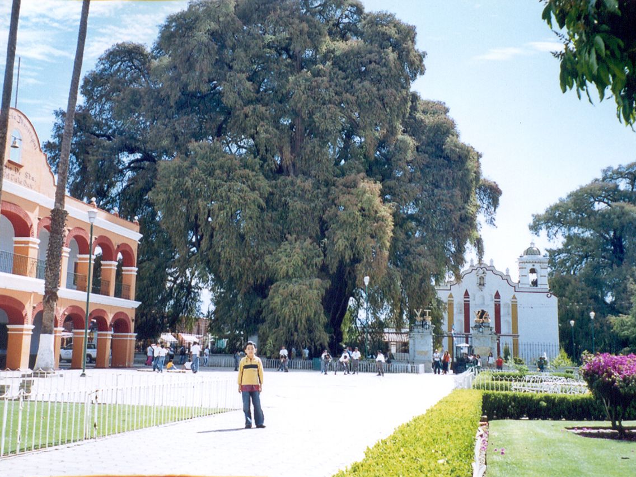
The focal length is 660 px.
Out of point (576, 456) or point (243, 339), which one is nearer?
point (576, 456)

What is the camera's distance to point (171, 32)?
112ft

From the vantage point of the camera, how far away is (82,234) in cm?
2755

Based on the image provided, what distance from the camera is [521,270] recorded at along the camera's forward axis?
50.7 meters

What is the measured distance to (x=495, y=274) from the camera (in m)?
49.9

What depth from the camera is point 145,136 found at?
3567 centimetres

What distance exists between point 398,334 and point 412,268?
6111 millimetres

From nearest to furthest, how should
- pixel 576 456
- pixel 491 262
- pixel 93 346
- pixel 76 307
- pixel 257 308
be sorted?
pixel 576 456, pixel 76 307, pixel 257 308, pixel 93 346, pixel 491 262

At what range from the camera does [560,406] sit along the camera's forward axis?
49.3 feet

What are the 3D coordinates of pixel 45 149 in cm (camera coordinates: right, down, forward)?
(-1485, -484, 3563)

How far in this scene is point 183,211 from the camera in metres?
31.2

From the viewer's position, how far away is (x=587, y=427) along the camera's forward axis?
13342 millimetres

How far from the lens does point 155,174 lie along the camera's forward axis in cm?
3570

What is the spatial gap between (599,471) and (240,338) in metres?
26.2

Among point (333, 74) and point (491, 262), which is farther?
point (491, 262)

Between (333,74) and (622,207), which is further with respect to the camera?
(622,207)

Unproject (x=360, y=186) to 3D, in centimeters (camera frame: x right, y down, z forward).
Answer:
(197, -242, 3067)

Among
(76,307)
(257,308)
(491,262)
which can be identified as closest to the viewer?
(76,307)

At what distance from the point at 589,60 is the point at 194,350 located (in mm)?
24118

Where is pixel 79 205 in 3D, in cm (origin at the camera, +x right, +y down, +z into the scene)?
(-995, -139, 2725)

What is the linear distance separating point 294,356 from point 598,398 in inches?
844

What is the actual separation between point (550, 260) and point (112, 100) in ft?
117

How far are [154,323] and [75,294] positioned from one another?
9.50 metres
